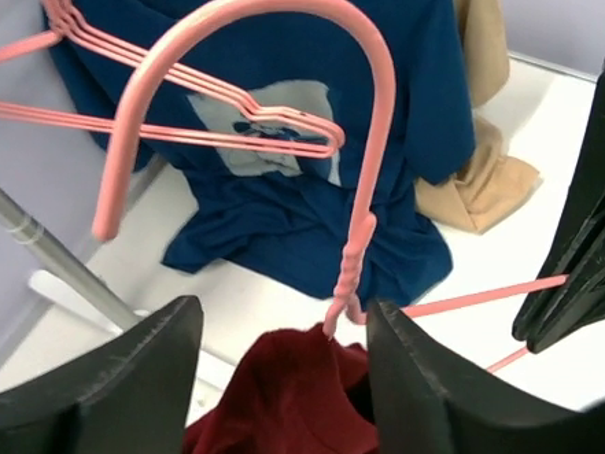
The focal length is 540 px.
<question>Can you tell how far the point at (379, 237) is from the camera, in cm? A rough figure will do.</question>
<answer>65 cm</answer>
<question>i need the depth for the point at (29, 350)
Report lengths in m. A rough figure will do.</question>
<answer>0.68 m</answer>
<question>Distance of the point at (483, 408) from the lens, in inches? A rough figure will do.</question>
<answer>3 in</answer>
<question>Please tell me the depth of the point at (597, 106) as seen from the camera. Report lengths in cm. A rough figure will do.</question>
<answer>22 cm</answer>
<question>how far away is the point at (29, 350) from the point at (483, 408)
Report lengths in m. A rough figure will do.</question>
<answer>0.73 m</answer>
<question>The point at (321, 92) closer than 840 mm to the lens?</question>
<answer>yes</answer>
